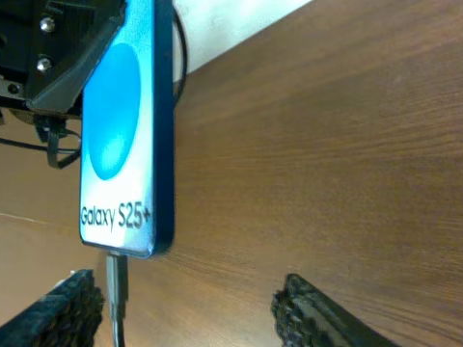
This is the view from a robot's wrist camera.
### Relative to the gripper's current aim, how far over and up or down is the phone in inches? Round it.
Left 1 inch; up 2 inches.

### For this image, determine the depth of the phone. Use inches. Round it.
Around 4 inches.

